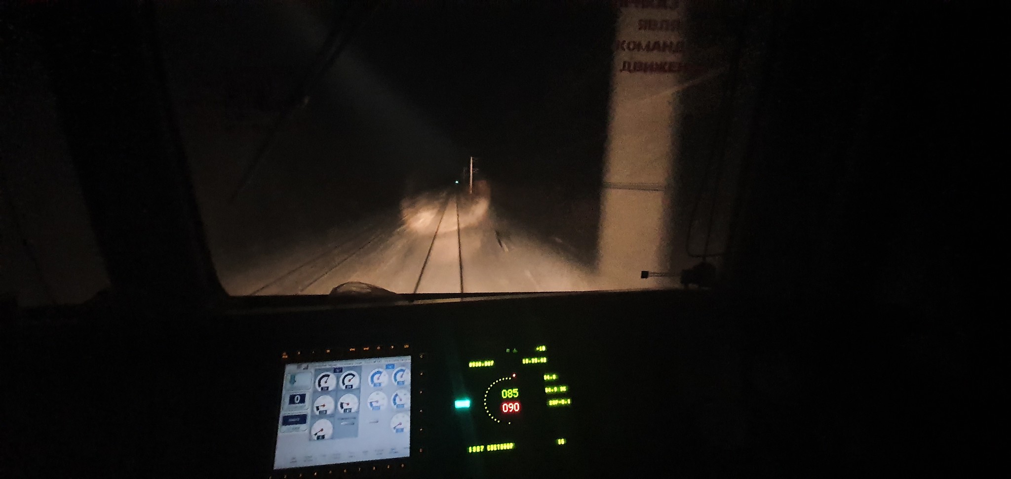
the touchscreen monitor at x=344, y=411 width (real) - 21.8 centimetres.
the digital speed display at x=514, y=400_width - 18.3 centimetres.
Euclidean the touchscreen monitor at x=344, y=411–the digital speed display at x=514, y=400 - 27.0 centimetres.
